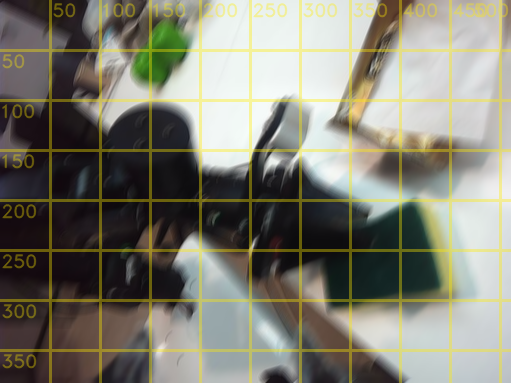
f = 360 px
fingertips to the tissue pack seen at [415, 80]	25.1 centimeters
